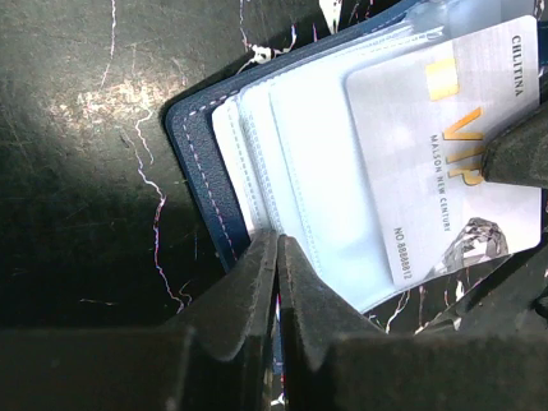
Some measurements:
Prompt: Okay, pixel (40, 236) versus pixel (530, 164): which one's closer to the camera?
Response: pixel (40, 236)

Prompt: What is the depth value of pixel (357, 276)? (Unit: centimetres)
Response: 16.8

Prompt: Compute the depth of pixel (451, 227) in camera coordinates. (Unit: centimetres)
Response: 16.3

